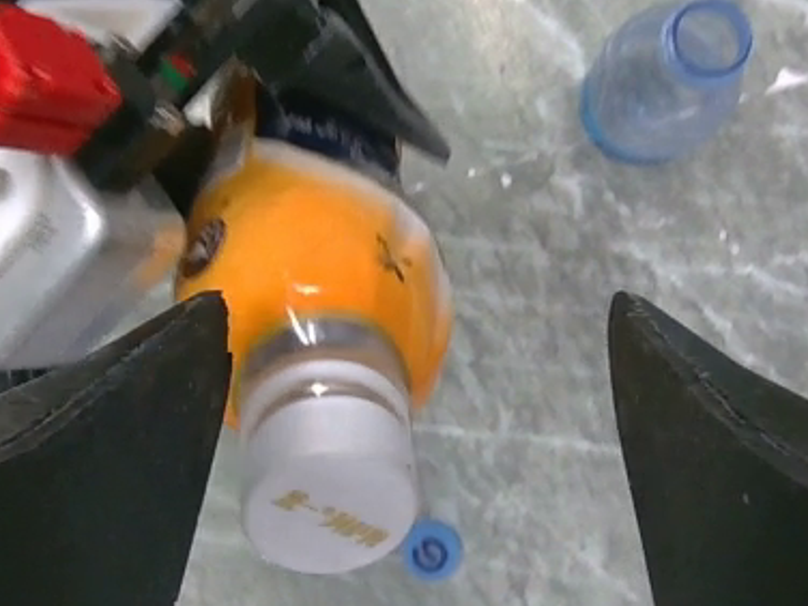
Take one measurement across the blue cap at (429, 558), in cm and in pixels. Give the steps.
Real span ≈ 3.2 cm
Edges: (420, 578), (446, 526)
Span in pixels = √((446 − 420)² + (578 − 526)²) = 58 px
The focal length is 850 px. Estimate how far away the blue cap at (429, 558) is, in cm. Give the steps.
Depth = focal length × real span ÷ span in pixels = 850 × 3.2 ÷ 58 = 46.9 cm
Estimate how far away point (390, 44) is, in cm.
45.6
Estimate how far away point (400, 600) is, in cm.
46.9
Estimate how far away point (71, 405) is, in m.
0.09
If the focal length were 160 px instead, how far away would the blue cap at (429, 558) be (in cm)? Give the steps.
Depth = focal length × real span ÷ span in pixels = 160 × 3.2 ÷ 58 = 8.8 cm
